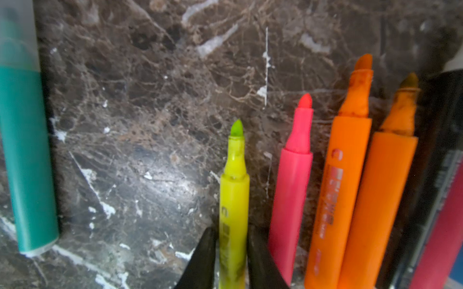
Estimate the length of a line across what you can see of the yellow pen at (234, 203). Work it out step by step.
Physical size ~ 1.5 cm
Opposite edges: (219, 203), (248, 204)
Size in pixels = sqrt((248 - 219)**2 + (204 - 203)**2) = 29 px
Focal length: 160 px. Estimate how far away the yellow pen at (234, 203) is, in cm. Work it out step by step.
Depth = focal length * physical size / size in pixels = 160 * 1.5 / 29 = 8.3 cm
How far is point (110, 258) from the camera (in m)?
0.105
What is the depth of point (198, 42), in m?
0.082
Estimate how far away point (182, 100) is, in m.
0.087
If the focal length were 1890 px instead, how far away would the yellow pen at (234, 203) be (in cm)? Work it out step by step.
Depth = focal length * physical size / size in pixels = 1890 * 1.5 / 29 = 97.8 cm
